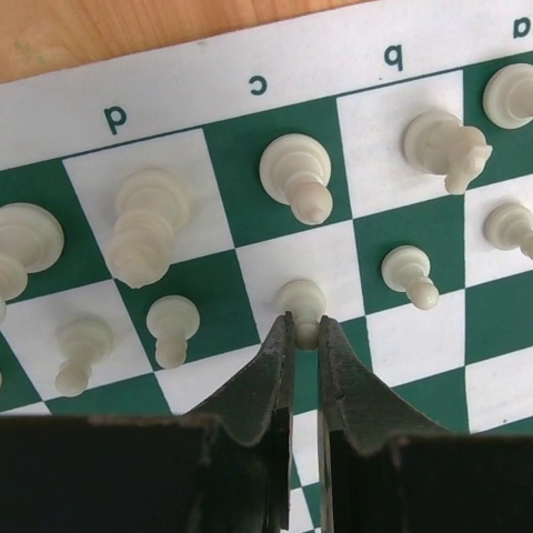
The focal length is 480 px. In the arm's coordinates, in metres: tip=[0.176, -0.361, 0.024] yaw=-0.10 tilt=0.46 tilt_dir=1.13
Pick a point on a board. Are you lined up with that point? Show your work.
Board: pixel (332, 74)
Where the gripper would land: (302, 307)
Error right in the picture ≈ 0.007 m
Error up in the picture ≈ 0.072 m
Picture right, in the arm's axes = (cos(yaw), sin(yaw)) = (cos(-0.10), sin(-0.10)) = (0.995, -0.100)
Picture up, in the arm's axes = (-sin(yaw), cos(yaw)) = (0.100, 0.995)
Move = error right · picture right + error up · picture up = 0.007 · (0.995, -0.100) + 0.072 · (0.100, 0.995) = (0.014, 0.071) m
New position = tip + move = (0.176, -0.361) + (0.014, 0.071) = (0.190, -0.290) m
Length of the move = √(0.014² + 0.071²) = 0.072 m
Lined up (within 0.02 m)? 0.072 ≥ 0.02, so no
